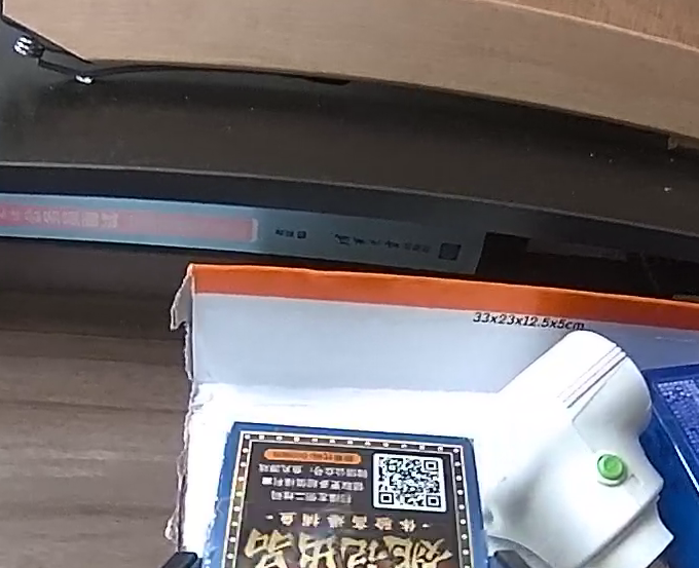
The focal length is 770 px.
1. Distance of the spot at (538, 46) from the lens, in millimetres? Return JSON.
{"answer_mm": 257}
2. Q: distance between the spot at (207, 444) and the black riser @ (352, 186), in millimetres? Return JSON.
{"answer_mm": 91}
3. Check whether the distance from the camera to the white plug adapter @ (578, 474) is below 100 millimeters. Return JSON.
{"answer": false}
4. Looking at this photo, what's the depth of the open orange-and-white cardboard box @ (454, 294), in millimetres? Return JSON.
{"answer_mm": 239}
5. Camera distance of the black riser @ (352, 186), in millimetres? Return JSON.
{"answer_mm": 225}
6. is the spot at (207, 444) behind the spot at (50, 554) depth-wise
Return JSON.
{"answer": true}
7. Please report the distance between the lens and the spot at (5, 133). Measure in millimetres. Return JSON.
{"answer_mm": 226}
